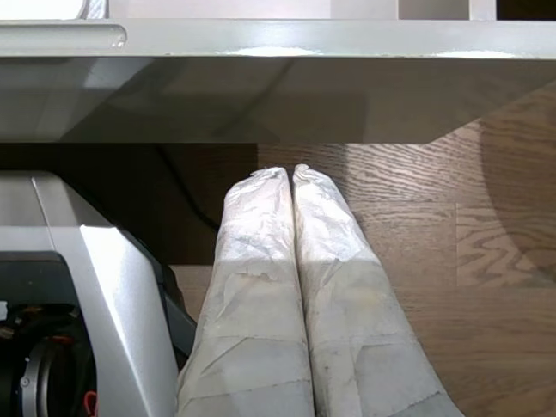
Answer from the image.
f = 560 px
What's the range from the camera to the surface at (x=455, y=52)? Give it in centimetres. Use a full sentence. In camera coordinates, the surface at (x=455, y=52) has a depth of 26.5 centimetres.
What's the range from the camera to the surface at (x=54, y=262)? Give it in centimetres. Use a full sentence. In camera coordinates, the surface at (x=54, y=262) has a depth of 58.0 centimetres.
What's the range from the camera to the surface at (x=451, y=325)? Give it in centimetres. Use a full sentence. In camera coordinates, the surface at (x=451, y=325) has a depth of 84.0 centimetres.
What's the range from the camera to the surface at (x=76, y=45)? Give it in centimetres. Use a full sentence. In camera coordinates, the surface at (x=76, y=45) has a depth of 25.3 centimetres.
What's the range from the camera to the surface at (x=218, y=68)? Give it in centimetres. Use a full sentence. In camera coordinates, the surface at (x=218, y=68) has a depth of 27.4 centimetres.
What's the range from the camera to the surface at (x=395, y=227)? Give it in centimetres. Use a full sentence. In camera coordinates, the surface at (x=395, y=227) has a depth of 84.7 centimetres.
